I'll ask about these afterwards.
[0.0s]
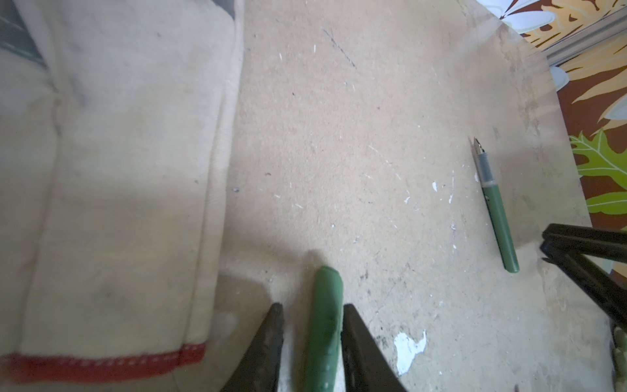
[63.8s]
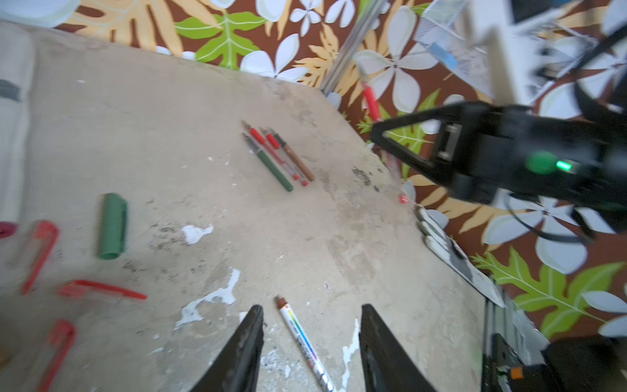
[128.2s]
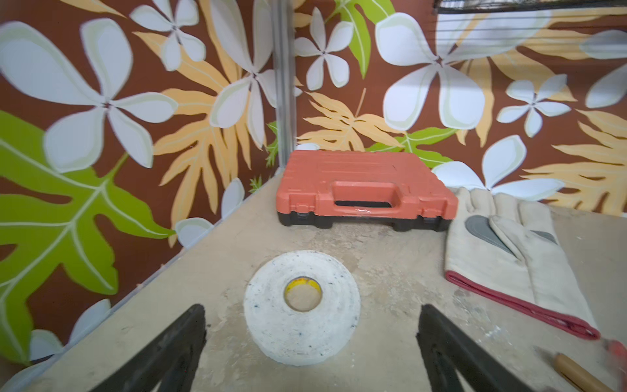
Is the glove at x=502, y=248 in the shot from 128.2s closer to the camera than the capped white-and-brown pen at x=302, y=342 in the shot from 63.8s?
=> nope
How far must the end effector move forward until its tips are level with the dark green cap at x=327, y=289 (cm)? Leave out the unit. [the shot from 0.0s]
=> 1.0
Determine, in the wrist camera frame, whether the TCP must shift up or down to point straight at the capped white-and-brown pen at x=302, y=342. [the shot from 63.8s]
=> down
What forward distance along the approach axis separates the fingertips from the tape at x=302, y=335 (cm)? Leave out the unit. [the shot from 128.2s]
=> 6.3
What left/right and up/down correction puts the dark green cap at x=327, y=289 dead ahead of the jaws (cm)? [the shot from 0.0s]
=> right 0.7, up 0.5
